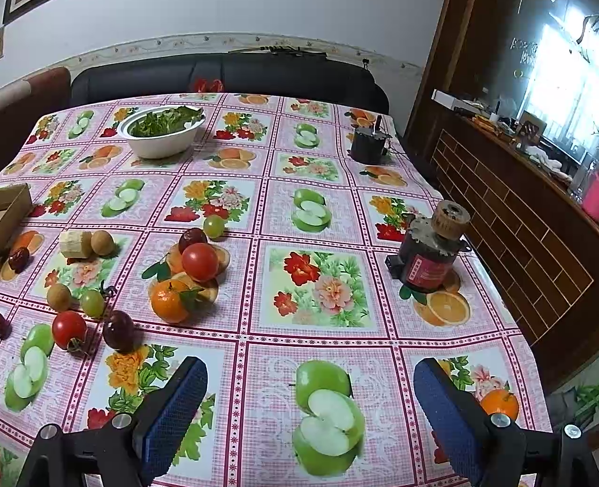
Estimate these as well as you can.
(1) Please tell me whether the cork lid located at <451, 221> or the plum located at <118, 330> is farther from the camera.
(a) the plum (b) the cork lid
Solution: b
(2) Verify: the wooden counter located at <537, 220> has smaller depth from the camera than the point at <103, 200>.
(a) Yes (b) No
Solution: b
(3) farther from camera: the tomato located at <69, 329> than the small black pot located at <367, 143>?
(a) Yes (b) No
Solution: b
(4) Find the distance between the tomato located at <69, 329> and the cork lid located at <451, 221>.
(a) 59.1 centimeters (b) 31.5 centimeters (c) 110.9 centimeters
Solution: b
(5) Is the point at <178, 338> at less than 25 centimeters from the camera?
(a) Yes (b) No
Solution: a
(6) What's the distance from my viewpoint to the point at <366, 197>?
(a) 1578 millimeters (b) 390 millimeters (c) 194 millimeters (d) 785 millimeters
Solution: b
